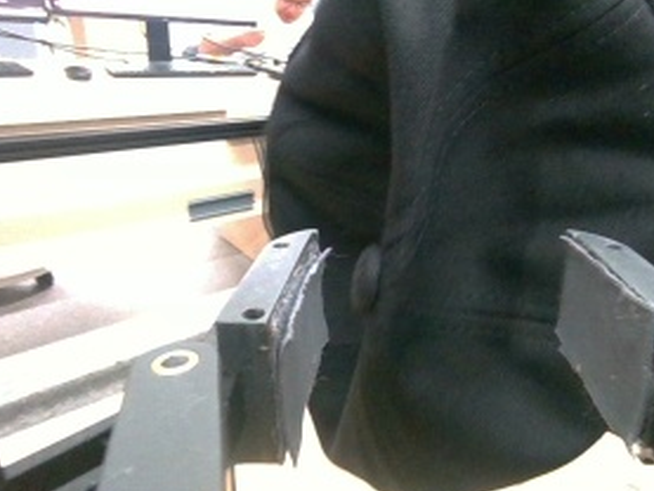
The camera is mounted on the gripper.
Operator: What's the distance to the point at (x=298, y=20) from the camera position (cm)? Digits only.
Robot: 196.7
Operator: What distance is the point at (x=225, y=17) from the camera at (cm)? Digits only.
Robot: 188.0
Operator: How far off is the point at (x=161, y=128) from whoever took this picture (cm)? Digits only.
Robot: 116.1
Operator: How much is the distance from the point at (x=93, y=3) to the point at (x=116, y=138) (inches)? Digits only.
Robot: 30.9
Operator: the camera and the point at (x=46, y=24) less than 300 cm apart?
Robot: yes
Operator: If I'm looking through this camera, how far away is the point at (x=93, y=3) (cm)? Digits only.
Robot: 163.5
